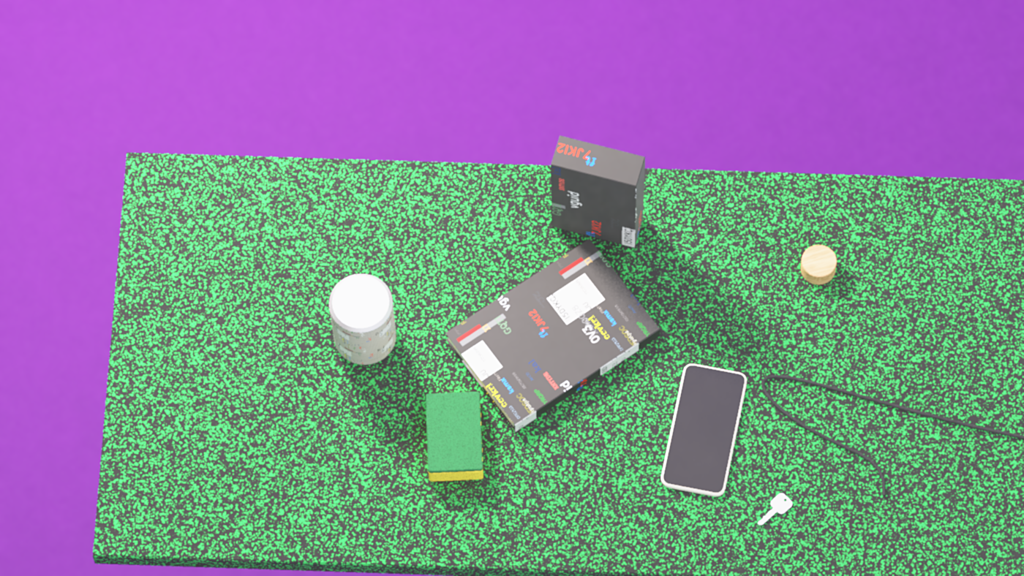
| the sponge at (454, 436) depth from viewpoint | 4.84 m |
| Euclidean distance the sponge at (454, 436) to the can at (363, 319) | 0.18 m |
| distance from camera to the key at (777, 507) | 4.84 m |
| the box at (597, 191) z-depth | 4.85 m |
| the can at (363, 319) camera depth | 4.82 m |
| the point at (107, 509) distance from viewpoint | 4.85 m |
